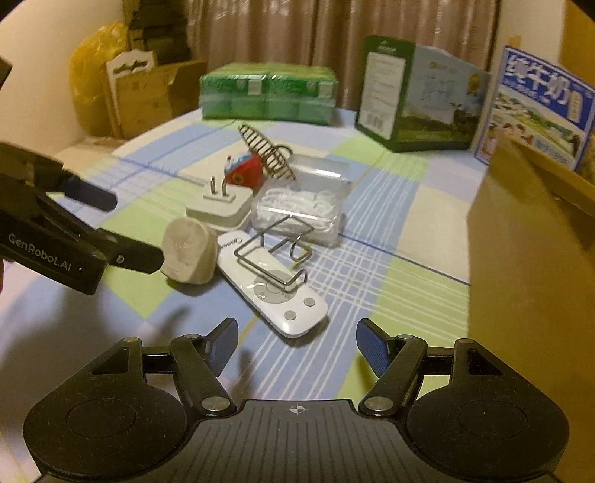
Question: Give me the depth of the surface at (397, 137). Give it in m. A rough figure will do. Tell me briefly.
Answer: From the viewpoint of this photo, the surface at (397, 137) is 0.41 meters away.

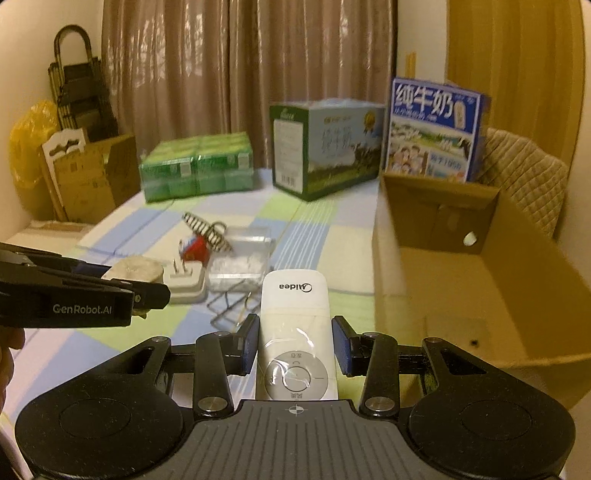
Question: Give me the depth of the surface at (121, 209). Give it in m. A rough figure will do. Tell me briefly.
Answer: From the viewpoint of this photo, the surface at (121, 209) is 0.58 meters away.

